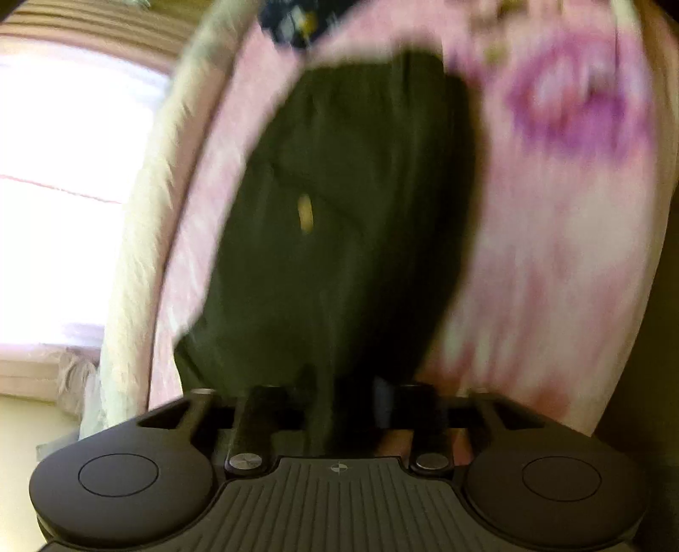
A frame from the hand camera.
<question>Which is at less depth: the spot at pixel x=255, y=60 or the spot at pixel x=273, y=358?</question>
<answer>spot at pixel x=273, y=358</answer>
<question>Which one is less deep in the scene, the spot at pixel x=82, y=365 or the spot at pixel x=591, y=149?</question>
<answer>spot at pixel x=591, y=149</answer>
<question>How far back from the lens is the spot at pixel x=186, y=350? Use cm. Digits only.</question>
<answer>33.4</answer>
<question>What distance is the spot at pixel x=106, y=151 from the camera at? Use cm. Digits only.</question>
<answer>128.1</answer>
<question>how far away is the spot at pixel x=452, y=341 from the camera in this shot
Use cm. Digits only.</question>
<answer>16.3</answer>
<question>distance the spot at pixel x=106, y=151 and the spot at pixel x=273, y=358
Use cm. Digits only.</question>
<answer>183.5</answer>
